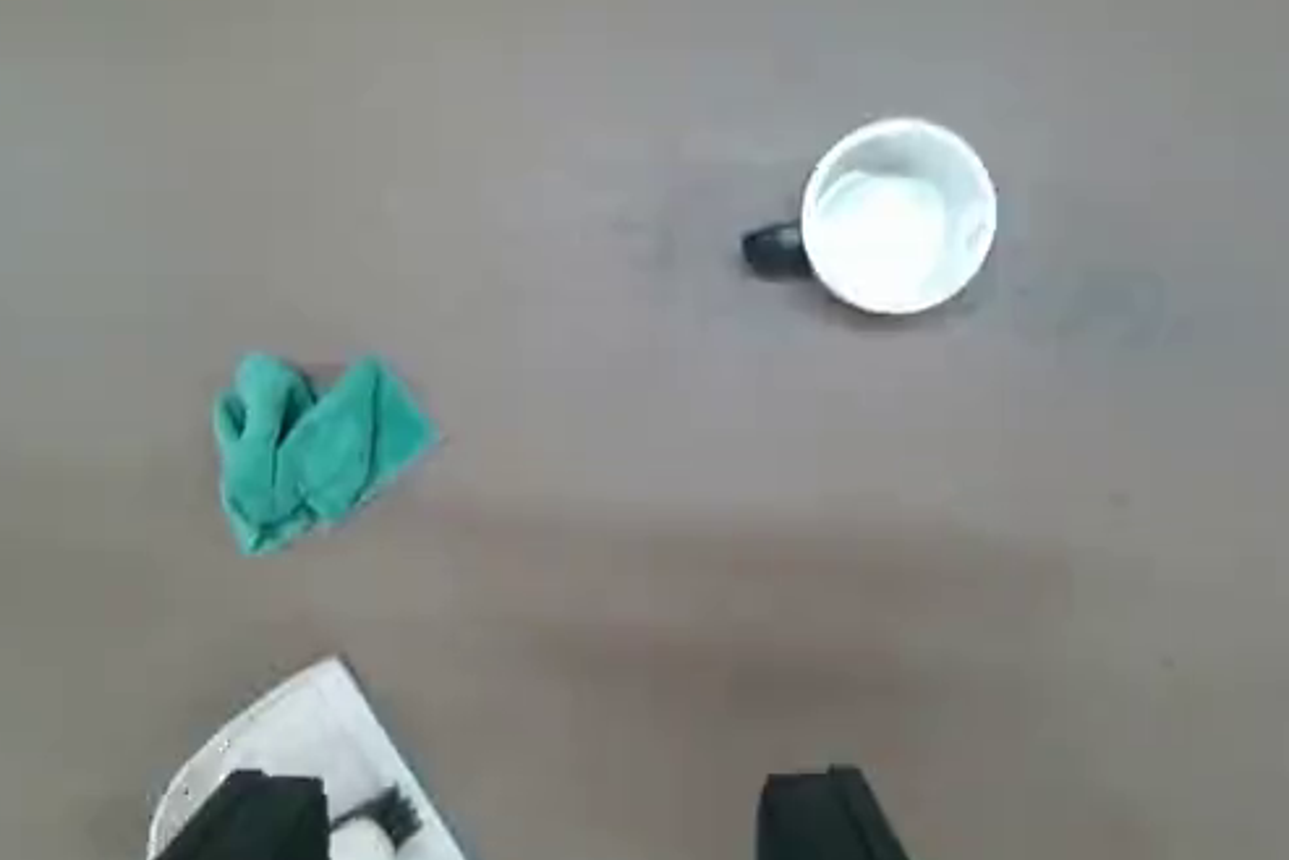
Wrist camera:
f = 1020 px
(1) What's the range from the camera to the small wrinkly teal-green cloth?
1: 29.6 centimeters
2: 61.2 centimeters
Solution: 2
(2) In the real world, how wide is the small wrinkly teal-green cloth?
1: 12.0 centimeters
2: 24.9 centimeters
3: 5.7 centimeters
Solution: 1
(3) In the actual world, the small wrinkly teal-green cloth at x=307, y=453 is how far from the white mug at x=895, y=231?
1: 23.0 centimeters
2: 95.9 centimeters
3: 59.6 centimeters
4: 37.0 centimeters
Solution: 4
